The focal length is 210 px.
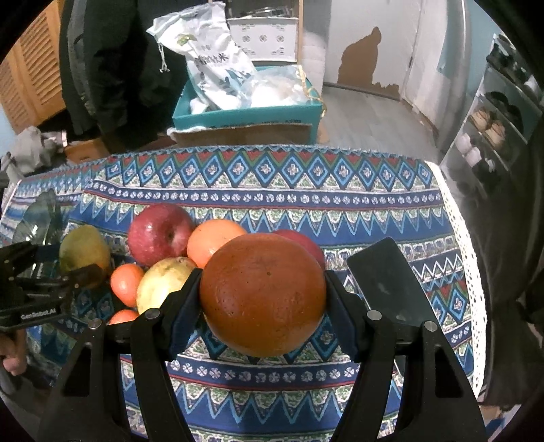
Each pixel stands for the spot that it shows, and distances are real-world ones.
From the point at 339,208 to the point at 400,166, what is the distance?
0.425ft

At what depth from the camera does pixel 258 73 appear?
1.333 ft

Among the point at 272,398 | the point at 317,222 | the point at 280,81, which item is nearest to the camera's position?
the point at 272,398

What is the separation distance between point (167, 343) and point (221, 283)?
37 millimetres

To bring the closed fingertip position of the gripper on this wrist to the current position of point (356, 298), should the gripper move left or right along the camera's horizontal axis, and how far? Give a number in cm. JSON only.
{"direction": "right", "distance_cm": 4.0}

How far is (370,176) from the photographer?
0.264 metres

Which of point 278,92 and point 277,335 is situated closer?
point 277,335

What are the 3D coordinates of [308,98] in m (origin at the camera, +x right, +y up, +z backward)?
(0.101, 0.267, -0.401)

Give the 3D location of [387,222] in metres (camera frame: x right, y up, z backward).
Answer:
(0.163, -0.003, -0.240)

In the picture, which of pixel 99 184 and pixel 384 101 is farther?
pixel 384 101

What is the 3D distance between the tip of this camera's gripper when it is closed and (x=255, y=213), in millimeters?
135

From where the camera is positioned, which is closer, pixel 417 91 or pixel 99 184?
pixel 99 184

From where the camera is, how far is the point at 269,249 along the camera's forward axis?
9.5cm

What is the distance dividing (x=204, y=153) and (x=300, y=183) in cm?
14.2

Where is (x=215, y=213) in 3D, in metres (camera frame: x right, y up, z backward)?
(-0.059, 0.008, -0.256)

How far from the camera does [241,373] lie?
0.158 meters

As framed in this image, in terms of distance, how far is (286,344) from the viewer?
0.274 feet

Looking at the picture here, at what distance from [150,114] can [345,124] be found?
954 millimetres

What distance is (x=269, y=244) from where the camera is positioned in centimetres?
9.8

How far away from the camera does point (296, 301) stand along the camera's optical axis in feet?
0.272

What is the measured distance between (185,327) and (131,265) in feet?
0.483

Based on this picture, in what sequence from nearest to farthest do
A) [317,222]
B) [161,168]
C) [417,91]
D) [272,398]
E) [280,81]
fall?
[272,398], [317,222], [161,168], [280,81], [417,91]

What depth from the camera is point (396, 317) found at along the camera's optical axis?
0.172 metres

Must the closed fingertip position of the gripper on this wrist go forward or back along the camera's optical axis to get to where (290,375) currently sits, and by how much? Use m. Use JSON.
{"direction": "forward", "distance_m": 0.027}

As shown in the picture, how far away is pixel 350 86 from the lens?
1271mm

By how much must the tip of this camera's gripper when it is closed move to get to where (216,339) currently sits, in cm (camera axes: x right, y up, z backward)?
(-4.7, -8.2, -5.1)
